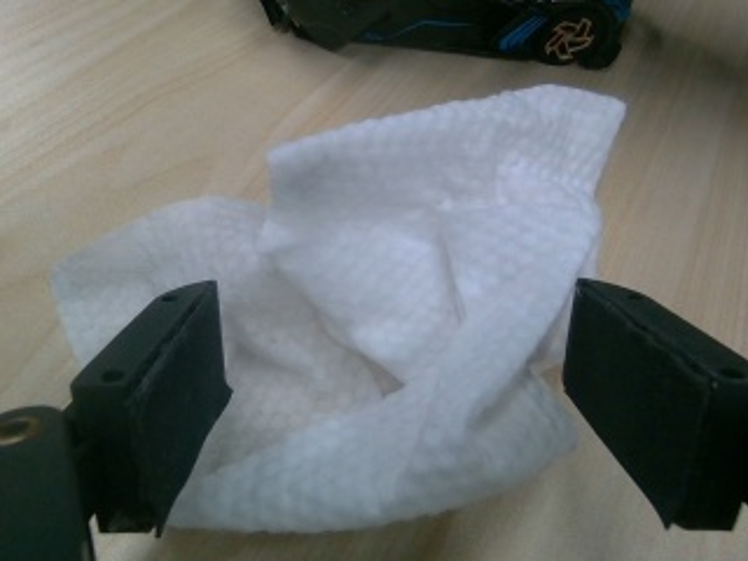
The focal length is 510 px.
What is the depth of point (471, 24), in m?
0.177
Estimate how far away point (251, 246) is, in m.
0.102
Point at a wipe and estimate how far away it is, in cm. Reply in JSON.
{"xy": [396, 276], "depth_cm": 9.4}
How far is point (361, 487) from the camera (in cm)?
7.7
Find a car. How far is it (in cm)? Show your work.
Pixel: (555, 31)
Edges: (295, 33), (618, 33)
Apparent size = 618 - 295 = 323 px
Real size ≈ 11.7 cm
Depth = focal length · real size / apparent size = 510 · 11.7 / 323 = 18.5 cm
